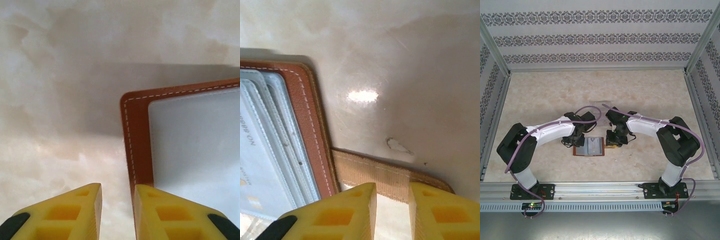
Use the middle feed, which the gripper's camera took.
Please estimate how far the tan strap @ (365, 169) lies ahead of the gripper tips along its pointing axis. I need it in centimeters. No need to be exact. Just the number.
1
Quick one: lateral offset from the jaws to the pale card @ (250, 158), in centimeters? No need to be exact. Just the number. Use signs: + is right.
-7
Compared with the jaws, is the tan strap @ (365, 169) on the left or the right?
left
